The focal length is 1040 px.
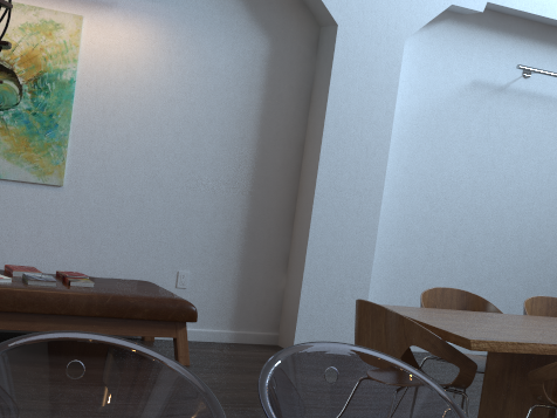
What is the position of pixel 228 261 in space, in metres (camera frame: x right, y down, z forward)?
(-0.38, 0.41, 8.10)

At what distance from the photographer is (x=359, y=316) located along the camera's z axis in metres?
5.14

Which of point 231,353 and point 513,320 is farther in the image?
point 231,353

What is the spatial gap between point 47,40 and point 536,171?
14.4ft

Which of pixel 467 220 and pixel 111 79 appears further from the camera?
pixel 467 220

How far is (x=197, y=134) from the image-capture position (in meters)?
7.90

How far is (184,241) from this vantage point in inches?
313

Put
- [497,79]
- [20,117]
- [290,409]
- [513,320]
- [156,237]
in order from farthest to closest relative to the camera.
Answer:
[497,79]
[156,237]
[20,117]
[513,320]
[290,409]

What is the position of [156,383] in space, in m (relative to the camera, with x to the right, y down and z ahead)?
(-0.26, 0.38, 2.27)

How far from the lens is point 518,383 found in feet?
18.0

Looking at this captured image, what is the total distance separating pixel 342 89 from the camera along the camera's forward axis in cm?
802

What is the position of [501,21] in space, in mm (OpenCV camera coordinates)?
(1925, -1619, 8901)

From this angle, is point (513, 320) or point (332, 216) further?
point (332, 216)

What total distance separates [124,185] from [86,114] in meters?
0.58

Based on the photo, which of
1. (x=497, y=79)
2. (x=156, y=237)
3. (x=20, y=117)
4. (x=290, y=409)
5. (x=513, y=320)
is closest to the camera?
(x=290, y=409)

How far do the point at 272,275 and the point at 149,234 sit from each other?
1056 millimetres

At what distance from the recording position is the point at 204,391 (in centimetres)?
222

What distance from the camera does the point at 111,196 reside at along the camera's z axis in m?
7.68

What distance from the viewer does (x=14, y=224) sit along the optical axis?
7.43m

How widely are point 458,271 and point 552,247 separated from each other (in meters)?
1.05

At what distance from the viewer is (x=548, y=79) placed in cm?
916

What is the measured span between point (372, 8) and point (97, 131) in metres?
2.29

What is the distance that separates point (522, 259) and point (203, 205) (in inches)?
122
